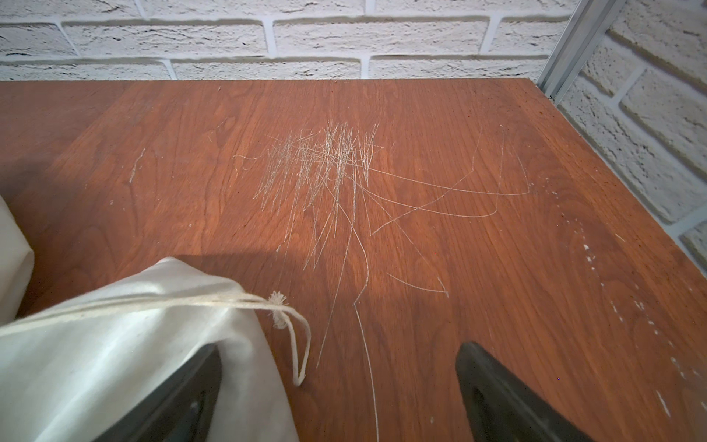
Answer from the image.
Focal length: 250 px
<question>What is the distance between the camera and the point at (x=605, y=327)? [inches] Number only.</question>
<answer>6.5</answer>
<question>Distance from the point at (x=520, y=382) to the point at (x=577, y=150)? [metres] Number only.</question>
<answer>0.320</answer>
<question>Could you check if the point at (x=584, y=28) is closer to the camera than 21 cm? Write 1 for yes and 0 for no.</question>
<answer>0</answer>
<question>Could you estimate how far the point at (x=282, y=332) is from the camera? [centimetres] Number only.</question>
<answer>16.4</answer>
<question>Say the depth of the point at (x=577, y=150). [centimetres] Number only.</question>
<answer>27.9</answer>
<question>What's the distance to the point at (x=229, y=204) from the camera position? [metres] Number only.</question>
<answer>0.232</answer>
